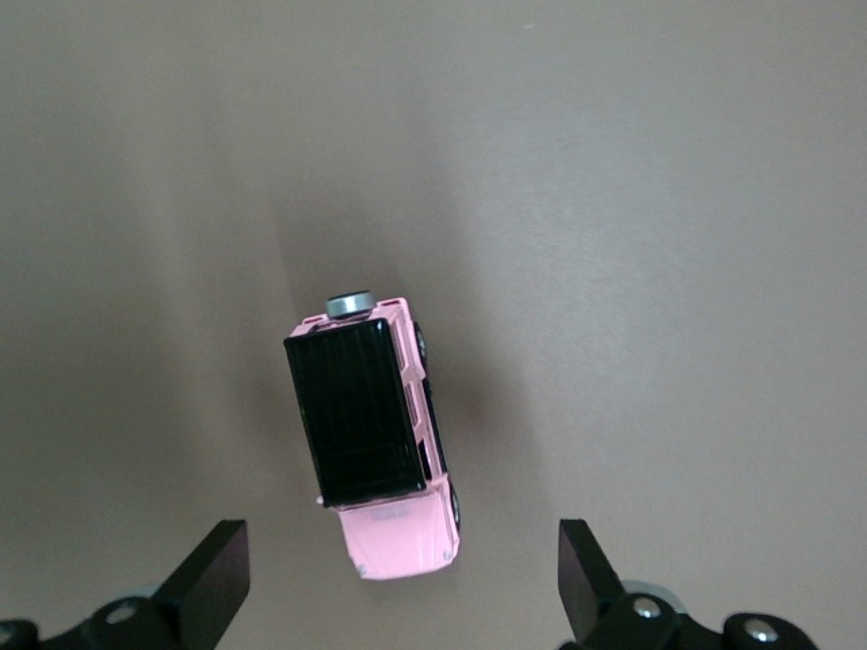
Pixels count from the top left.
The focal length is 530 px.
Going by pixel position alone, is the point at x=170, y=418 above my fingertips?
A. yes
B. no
A. yes
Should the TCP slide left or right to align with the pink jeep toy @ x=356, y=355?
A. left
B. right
A. left
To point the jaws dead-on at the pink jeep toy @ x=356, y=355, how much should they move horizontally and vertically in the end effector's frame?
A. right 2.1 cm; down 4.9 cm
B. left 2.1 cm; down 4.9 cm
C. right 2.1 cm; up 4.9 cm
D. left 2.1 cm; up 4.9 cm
D. left 2.1 cm; up 4.9 cm
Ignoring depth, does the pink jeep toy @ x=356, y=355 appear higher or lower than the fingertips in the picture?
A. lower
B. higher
B. higher
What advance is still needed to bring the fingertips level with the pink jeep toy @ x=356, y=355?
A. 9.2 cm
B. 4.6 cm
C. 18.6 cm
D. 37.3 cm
B. 4.6 cm
